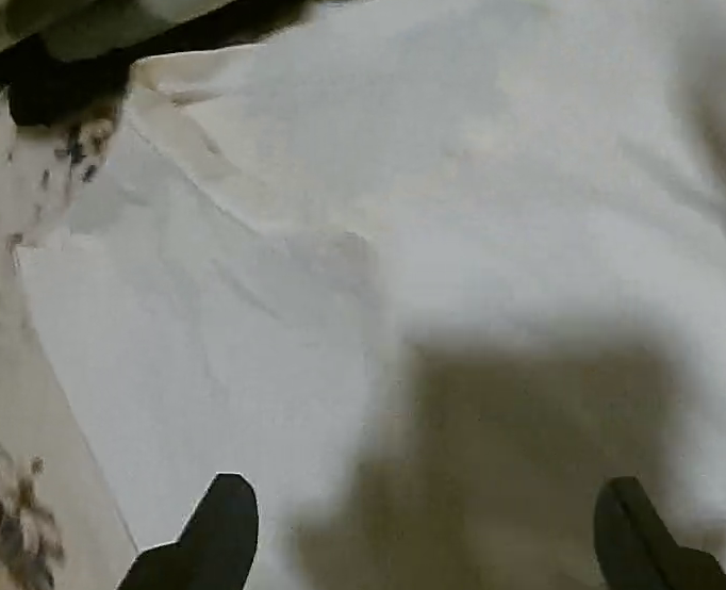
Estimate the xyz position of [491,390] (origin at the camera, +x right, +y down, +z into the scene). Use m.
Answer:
(0.045, 0.034, 0.229)

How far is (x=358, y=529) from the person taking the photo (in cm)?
25.5

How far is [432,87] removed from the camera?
0.24 metres

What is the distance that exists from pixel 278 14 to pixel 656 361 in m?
0.21

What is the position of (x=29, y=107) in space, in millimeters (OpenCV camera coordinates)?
(-201, -112, 345)

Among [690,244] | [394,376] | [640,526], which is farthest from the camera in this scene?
[394,376]

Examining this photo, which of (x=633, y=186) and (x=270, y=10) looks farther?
(x=270, y=10)

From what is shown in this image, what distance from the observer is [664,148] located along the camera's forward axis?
199 millimetres

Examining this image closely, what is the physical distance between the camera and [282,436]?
27.1 cm

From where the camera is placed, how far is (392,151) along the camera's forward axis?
24.9cm

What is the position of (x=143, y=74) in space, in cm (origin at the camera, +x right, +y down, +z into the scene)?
(-11.1, -11.0, 30.2)

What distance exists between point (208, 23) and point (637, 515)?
27.2 centimetres

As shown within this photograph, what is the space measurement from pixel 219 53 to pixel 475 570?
25.0 centimetres

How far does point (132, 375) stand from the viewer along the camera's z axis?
0.32 meters

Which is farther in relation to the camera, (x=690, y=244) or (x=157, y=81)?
(x=157, y=81)

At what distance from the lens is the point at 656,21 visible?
0.640 ft

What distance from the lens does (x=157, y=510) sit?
12.16 inches

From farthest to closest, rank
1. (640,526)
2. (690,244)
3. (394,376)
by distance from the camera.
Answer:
(394,376)
(690,244)
(640,526)

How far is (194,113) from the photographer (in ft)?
0.97

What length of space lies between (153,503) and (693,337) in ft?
0.85

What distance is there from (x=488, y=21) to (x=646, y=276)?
0.11 meters

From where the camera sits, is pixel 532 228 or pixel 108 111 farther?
pixel 108 111
